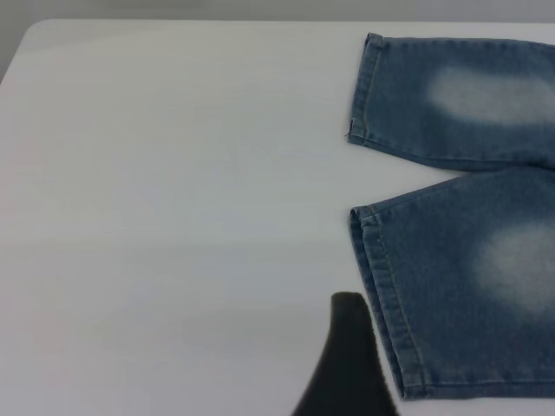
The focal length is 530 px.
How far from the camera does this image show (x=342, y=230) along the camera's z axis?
20.06 inches

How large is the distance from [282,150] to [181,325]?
22.5 cm

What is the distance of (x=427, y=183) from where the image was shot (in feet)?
1.783

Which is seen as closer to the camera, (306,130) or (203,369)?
(203,369)

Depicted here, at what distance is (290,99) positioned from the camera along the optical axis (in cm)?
63.1

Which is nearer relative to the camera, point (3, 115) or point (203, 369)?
point (203, 369)

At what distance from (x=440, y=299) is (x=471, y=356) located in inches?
2.09

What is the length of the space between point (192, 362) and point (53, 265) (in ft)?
0.550

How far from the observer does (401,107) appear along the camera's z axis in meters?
0.614

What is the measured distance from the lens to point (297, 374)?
0.422 m

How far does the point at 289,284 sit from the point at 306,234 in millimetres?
58

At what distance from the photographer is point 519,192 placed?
0.522m

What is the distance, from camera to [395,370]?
423mm

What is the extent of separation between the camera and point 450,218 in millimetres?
507

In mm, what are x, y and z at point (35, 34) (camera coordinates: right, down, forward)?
(-331, -242, 719)

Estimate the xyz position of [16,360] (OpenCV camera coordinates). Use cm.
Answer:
(-21.7, 12.0, 43.7)

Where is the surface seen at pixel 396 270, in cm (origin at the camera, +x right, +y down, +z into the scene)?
(10.1, 5.1, 47.4)

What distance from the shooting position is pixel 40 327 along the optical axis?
17.91 inches

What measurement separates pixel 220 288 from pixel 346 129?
239mm

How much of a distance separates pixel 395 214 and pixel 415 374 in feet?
0.514
